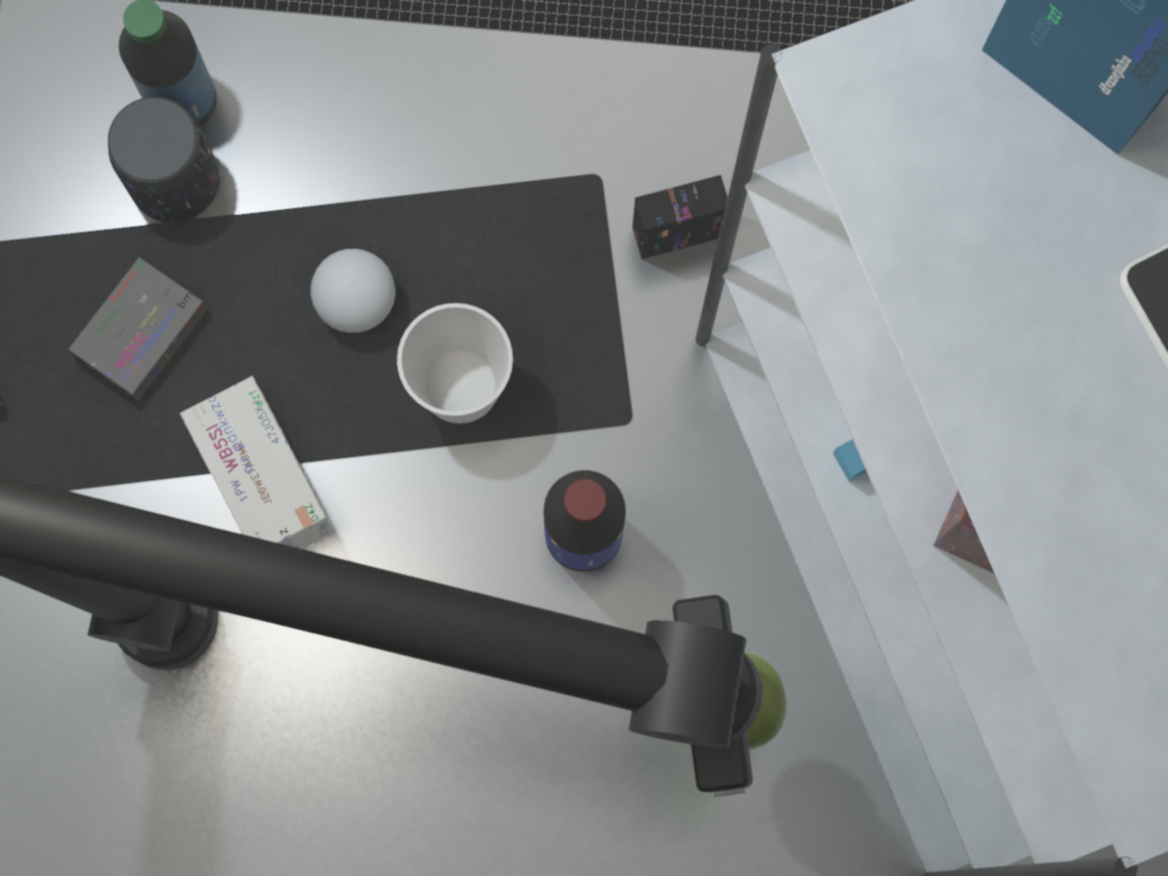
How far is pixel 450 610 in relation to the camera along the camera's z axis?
4.433ft

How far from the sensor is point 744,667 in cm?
146.4

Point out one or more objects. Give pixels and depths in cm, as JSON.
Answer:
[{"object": "cup", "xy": [455, 361], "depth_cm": 185.2}]

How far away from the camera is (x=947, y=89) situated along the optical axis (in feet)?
4.045

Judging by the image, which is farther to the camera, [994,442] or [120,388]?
[120,388]

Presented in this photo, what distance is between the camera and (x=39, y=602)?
1.817 meters

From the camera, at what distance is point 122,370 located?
5.988ft

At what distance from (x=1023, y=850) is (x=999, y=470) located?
0.470 metres

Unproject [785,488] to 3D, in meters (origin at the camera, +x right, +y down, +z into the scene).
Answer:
(0.161, 0.040, 1.834)

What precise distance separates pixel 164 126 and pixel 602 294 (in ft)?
1.218

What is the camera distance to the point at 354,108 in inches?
74.79

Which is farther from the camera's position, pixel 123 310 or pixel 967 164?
pixel 123 310

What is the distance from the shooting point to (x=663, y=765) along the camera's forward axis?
5.892 ft

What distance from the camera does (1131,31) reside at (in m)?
1.103

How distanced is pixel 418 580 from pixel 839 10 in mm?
1381

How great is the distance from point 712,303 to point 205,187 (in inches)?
16.77

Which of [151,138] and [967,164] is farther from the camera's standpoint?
[151,138]

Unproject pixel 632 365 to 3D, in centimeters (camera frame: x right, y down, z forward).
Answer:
(3.9, -5.9, 185.9)
